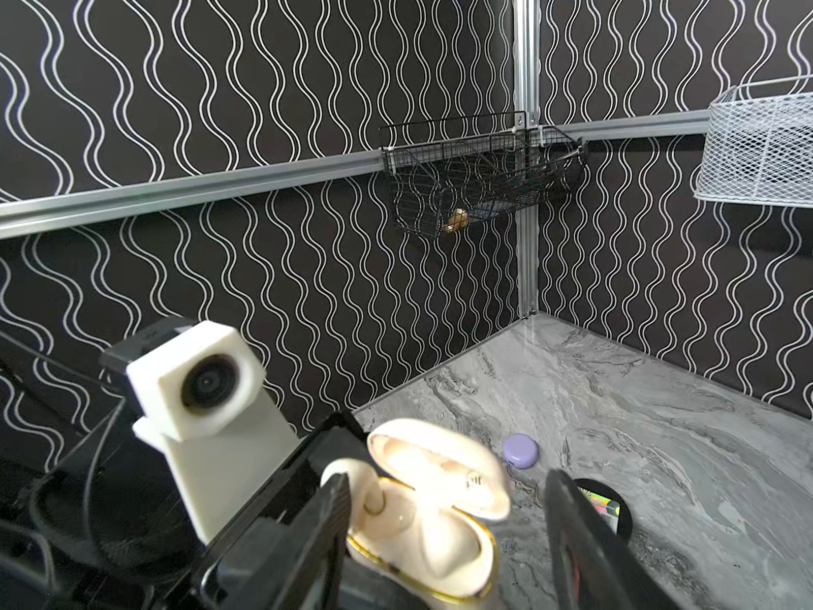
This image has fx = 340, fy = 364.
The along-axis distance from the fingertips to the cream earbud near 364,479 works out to 6 mm.
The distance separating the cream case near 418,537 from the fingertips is 19 mm.
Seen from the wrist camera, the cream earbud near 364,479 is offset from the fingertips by 26 mm to the left.
